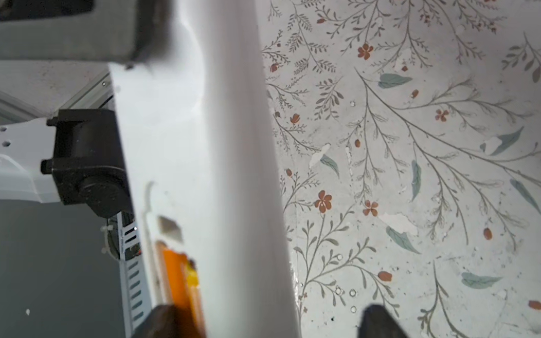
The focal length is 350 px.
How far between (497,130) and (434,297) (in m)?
0.138

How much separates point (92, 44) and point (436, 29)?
35.7 centimetres

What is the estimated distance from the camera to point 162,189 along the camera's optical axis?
8.5cm

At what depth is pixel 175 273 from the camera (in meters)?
0.092

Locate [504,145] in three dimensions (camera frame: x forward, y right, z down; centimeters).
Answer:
(28.3, 19.2, -1.9)

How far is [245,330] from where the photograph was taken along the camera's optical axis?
81 millimetres

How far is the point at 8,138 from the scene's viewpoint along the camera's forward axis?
0.299 metres

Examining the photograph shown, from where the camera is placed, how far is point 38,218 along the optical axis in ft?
1.872

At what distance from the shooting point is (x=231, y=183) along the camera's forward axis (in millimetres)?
72

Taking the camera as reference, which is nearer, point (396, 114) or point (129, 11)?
point (129, 11)

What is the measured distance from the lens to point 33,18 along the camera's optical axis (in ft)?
0.326

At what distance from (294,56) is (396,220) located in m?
0.220

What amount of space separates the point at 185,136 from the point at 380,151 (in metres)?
0.288

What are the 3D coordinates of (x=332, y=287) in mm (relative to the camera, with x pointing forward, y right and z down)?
(318, 55, 95)

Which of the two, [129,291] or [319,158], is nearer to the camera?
[319,158]

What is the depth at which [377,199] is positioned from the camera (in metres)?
0.321

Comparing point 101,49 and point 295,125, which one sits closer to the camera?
point 101,49

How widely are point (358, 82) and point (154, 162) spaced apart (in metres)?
0.320

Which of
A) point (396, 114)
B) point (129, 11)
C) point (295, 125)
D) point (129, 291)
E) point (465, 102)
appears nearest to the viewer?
point (129, 11)

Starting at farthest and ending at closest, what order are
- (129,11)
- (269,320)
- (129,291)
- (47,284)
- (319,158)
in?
(47,284) → (129,291) → (319,158) → (269,320) → (129,11)

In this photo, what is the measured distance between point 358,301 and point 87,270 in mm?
360

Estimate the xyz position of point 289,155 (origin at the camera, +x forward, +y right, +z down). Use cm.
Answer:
(38.0, 2.1, -1.6)

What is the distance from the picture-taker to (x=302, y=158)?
14.60 inches
